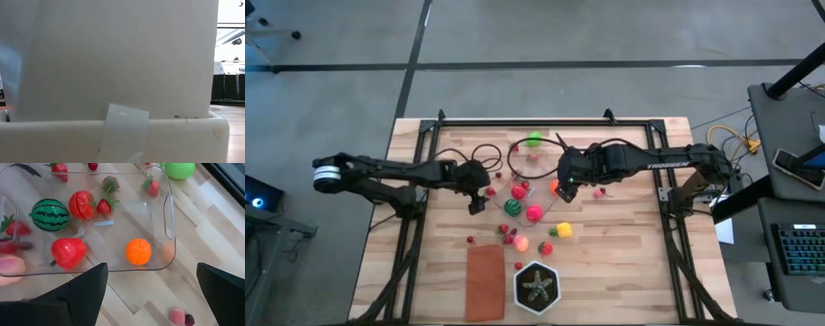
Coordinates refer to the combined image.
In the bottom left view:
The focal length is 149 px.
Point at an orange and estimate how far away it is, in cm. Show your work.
Position in the image: (138, 251)
Opposite edges: (124, 251), (151, 251)
Span in the image = 151 − 124 = 27 px
Physical span ≈ 5.1 cm
Depth = focal length × physical span / span in the image = 149 × 5.1 / 27 = 28.1 cm
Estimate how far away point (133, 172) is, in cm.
35.2
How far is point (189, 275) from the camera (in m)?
0.319
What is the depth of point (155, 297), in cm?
30.4
